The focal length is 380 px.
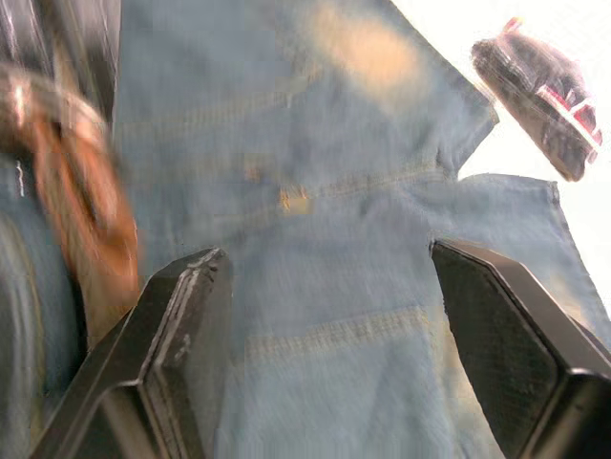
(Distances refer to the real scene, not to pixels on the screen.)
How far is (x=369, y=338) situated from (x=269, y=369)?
0.05 m

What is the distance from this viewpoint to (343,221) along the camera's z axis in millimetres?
224

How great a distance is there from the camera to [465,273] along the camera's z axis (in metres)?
0.09

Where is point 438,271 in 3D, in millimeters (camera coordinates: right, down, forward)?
(37, 12, 103)

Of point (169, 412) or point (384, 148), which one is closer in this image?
point (169, 412)

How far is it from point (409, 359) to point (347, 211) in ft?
0.30

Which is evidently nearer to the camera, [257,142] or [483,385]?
[483,385]

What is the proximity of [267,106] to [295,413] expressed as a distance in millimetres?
175

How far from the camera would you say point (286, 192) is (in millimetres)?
217

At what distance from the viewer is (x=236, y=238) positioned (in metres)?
0.20

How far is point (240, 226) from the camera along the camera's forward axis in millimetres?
200

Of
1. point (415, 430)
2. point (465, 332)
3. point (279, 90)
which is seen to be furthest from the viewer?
point (279, 90)

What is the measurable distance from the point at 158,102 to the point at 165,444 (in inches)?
7.61

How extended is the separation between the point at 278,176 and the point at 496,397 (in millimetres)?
169

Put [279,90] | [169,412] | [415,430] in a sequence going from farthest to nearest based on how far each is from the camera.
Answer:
1. [279,90]
2. [415,430]
3. [169,412]

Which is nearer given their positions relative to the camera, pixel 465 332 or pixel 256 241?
pixel 465 332

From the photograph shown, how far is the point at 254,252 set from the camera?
19.8cm

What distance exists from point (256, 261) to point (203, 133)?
3.14 inches

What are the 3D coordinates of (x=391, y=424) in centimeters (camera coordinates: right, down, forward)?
(4.1, 9.3, 17.5)

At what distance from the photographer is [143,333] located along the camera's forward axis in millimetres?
61

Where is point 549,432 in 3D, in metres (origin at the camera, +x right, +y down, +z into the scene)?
(0.040, 0.034, 0.061)

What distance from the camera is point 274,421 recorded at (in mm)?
163

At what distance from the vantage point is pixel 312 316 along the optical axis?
191 mm
